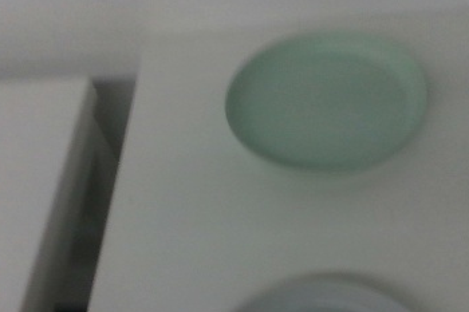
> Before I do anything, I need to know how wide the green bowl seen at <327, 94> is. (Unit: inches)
7.1
